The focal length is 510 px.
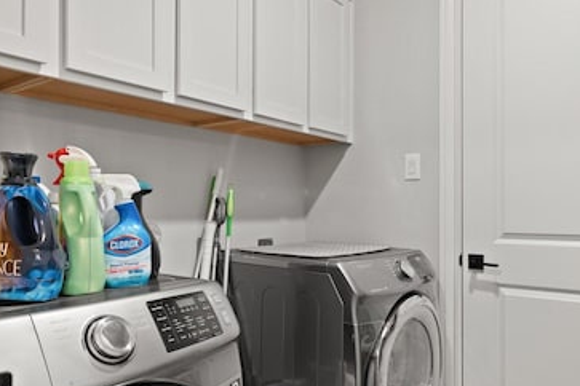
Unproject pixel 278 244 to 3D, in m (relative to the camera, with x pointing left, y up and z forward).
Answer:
(0.06, -0.26, 2.51)

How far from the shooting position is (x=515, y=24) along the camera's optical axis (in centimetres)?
215

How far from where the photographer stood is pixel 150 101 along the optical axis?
1.63m

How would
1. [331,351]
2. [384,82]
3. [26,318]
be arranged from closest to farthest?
[26,318], [331,351], [384,82]

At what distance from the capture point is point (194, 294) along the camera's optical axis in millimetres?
1193

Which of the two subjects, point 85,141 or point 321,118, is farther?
point 321,118

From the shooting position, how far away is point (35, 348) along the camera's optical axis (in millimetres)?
846

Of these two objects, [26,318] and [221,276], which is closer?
[26,318]

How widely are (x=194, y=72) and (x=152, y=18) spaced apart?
22 cm

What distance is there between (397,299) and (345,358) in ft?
1.06

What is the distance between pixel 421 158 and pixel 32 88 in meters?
1.63

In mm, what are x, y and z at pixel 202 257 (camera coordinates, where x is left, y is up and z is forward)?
(345, -256, 1988)

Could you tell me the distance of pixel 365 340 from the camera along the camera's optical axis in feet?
5.45

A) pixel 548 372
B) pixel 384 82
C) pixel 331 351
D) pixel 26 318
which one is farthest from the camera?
pixel 384 82

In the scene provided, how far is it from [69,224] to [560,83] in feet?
6.15

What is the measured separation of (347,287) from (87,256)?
33.2 inches

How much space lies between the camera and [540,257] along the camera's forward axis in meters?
2.05

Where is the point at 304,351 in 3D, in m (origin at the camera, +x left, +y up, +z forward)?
(-0.05, -0.55, 1.75)

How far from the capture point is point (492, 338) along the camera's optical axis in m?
2.16

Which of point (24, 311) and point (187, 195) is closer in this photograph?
point (24, 311)

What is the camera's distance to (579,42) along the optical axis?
199cm

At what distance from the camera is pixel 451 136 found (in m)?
2.29

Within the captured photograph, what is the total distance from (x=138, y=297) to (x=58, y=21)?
775mm
